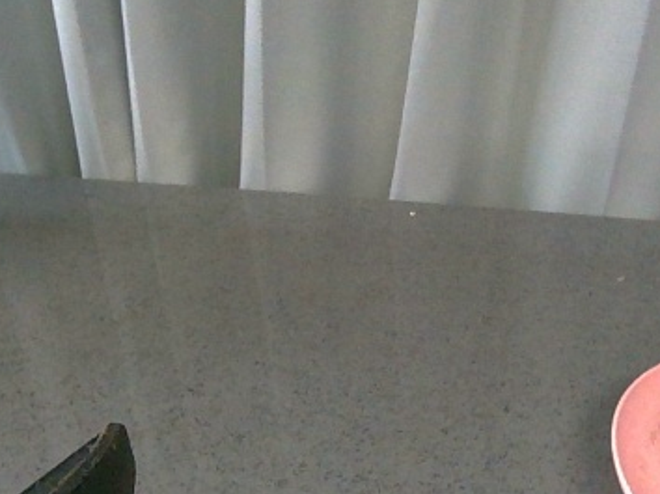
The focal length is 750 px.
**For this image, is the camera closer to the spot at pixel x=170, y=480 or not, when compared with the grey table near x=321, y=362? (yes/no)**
yes

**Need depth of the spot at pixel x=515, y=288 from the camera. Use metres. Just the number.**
0.60

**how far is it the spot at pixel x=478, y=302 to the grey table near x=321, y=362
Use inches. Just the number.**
6

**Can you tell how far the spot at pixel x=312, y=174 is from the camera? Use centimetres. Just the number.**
75

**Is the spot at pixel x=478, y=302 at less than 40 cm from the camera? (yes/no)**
no

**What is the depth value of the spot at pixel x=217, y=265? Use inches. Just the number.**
25

